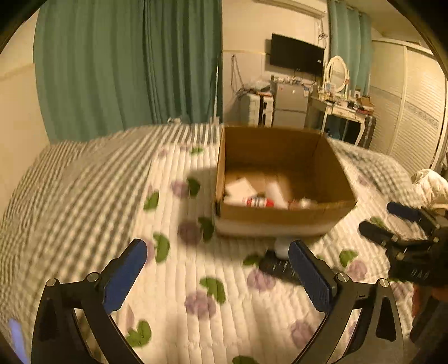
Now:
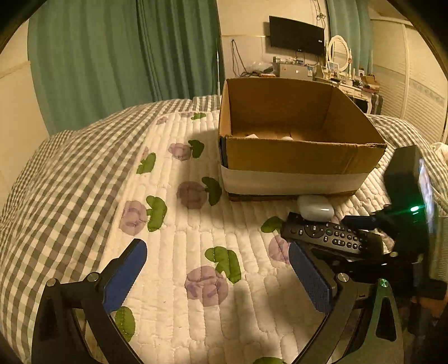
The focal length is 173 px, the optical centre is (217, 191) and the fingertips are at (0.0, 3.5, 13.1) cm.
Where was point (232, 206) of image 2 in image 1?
[221, 243]
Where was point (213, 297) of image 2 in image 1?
[205, 313]
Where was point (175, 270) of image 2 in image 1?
[177, 293]
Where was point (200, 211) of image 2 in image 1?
[196, 247]
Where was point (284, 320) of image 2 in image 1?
[255, 331]
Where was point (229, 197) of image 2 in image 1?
[219, 235]
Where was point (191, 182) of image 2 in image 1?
[189, 221]
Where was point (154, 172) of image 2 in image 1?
[158, 210]
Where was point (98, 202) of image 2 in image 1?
[114, 238]
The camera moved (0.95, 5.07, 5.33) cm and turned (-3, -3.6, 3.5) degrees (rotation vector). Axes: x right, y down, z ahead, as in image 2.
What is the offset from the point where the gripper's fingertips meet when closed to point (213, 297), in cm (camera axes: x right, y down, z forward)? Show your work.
Same point in image 1: (205, 313)
Lens distortion: large, but it mostly cancels out here
With the camera's turn undone = (205, 313) rotated by (3, 3.6, -3.5) degrees = (223, 300)
Shift in x = 223 - 213 = 10 px
Pixels from centre = 223 - 217 = 6 px
Depth = (focal length * move right - pixels from centre * move ahead) / shift = (173 * 0.95 - 6 * 5.33) / 10 = (164.35 - 31.98) / 10 = 132.37 / 10 = 13.2 cm
Right of the camera ≈ -0.3 cm
Down from the camera ≈ 9.4 cm
From the fingertips = (right, down, depth) - fingertips = (-0.3, 9.4, 13.2) - (0.0, 3.5, 13.1) = (-0.3, 5.9, 0.1) cm
If I closed now, would that point be between the fingertips? no
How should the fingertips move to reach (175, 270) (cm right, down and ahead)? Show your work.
Same point in image 1: (177, 293)
Lens distortion: too large to triangulate
Estimated depth ≈ 15.8 cm
Right of the camera ≈ -4.3 cm
Down from the camera ≈ 8.0 cm
From the fingertips = (right, down, depth) - fingertips = (-4.3, 8.0, 15.8) - (0.0, 3.5, 13.1) = (-4.3, 4.5, 2.7) cm
If I closed now, would that point be between the fingertips? no
